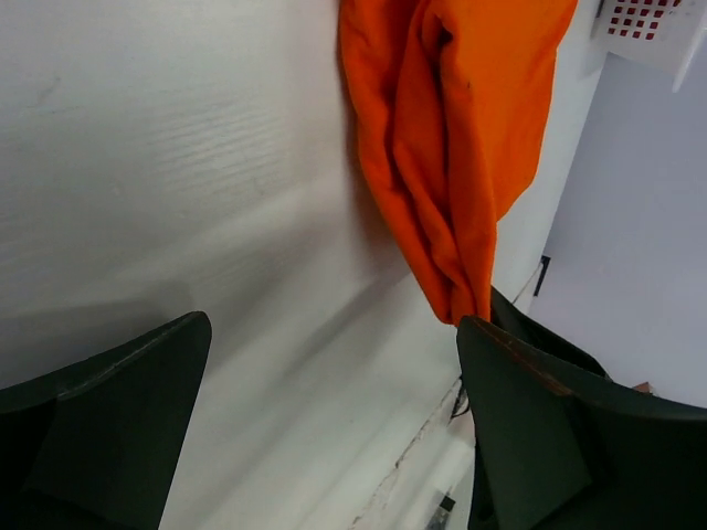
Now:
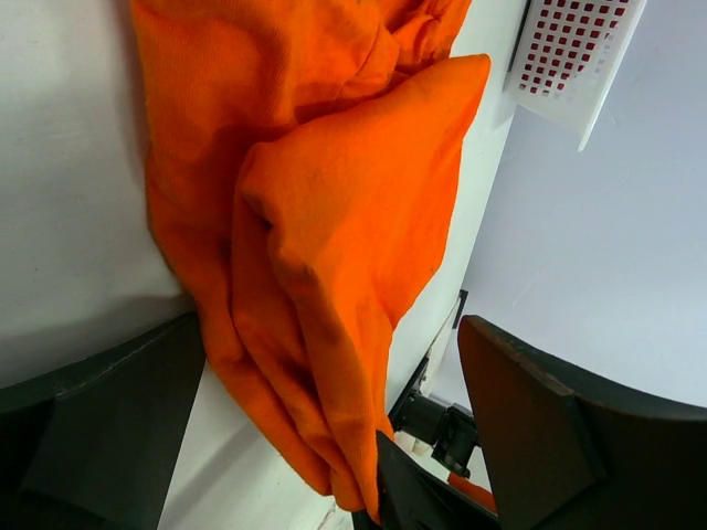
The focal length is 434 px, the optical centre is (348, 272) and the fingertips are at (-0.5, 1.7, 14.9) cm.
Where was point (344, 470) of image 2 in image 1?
[465, 287]
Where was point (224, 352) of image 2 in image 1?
[381, 180]
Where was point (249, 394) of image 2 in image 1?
[397, 218]
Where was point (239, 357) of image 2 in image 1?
[391, 185]
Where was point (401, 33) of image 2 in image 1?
out of view
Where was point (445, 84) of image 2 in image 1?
out of view
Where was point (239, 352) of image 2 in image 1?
[392, 181]
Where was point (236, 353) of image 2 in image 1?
[390, 182]
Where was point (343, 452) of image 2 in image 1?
[466, 272]
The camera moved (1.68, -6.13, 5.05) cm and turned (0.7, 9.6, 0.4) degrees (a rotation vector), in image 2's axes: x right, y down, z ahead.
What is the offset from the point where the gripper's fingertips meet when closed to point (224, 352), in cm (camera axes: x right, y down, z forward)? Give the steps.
In image 1: (381, 180)
Lens distortion: small
Corrected for the turn = (381, 180) rotated by (-0.7, -9.6, -0.4) degrees = (307, 185)
Shift in y = 185 - 352 = -167 px
Pixels from centre = 185 - 272 = -87 px
Depth = (focal length * move down - pixels from centre * move ahead) / shift = (434 * (-6.13) - (-87) * 5.05) / (-167) = (-2660.42 - (-439.35)) / (-167) = -2221.07 / (-167) = 13.3 cm
Right of the camera = (x - centre x) * depth / focal length = (224 - 348) * 13.3 / 434 = -3.8 cm
Down from the camera = (y - centre y) * depth / focal length = (352 - 272) * 13.3 / 434 = 2.5 cm
From the fingertips = (right, down, depth) - fingertips = (-3.8, 2.5, 13.3) - (-0.5, 1.7, 14.9) = (-3.3, 0.8, -1.6) cm
Between the fingers? maybe
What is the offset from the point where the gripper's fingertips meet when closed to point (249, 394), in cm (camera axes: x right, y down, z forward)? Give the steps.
In image 1: (397, 218)
Lens distortion: small
Corrected for the turn = (397, 218) rotated by (-0.7, -9.6, -0.4) degrees = (324, 224)
Shift in y = 224 - 394 = -170 px
Pixels from centre = 224 - 272 = -48 px
Depth = (focal length * move down - pixels from centre * move ahead) / shift = (434 * (-6.13) - (-48) * 5.05) / (-170) = (-2660.42 - (-242.4)) / (-170) = -2418.02 / (-170) = 14.2 cm
Right of the camera = (x - centre x) * depth / focal length = (249 - 348) * 14.2 / 434 = -3.2 cm
Down from the camera = (y - centre y) * depth / focal length = (394 - 272) * 14.2 / 434 = 4.0 cm
From the fingertips = (right, down, depth) - fingertips = (-3.2, 4.0, 14.2) - (-0.5, 1.7, 14.9) = (-2.7, 2.3, -0.7) cm
Between the fingers? maybe
